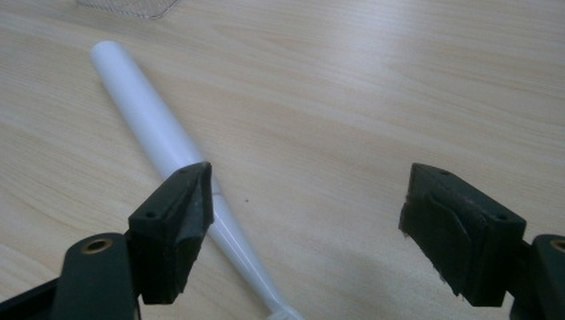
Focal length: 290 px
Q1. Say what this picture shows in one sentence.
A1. A black robotic gripper is held open above a light wood-grain surface, with a long, smooth, pale stick-like object on the left.

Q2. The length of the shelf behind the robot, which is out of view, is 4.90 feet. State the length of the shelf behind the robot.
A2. 4.90 feet

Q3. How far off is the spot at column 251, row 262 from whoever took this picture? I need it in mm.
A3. Looks like 137mm.

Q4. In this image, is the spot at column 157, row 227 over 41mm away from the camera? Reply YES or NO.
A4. YES

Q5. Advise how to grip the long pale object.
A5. Close the fingers gently across its narrow width, since its smooth, rounded surface could slip.

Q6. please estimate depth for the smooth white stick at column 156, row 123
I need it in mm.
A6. Maybe 170mm.

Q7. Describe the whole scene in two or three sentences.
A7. Two black gripper fingers reach in from the lower left and lower right over a light wood-grain surface. A smooth, pale bat-shaped object lies diagonally on the left, partly hidden behind the left finger. A bit of something with a mesh-like look is visible at the top left edge.

